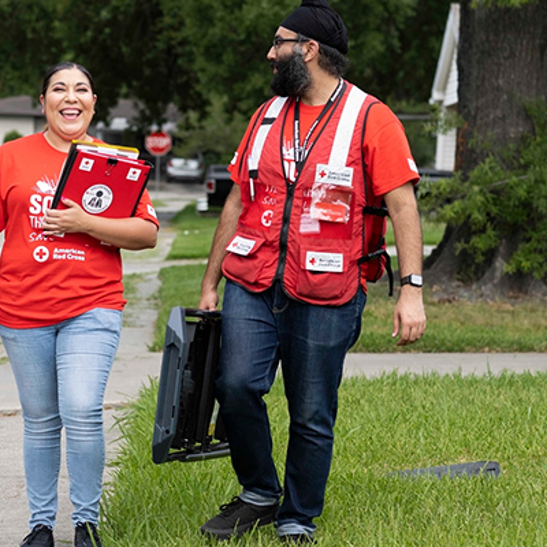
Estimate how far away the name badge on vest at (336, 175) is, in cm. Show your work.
Edge pixels: (315, 172), (352, 177)
Physical size ≈ 12.5 cm
Apparent size = √((352 − 315)² + (177 − 172)²) = 37 px
Focal length ≈ 1330 px
Distance = focal length × physical size / apparent size = 1330 × 12.5 / 37 = 449.3 cm
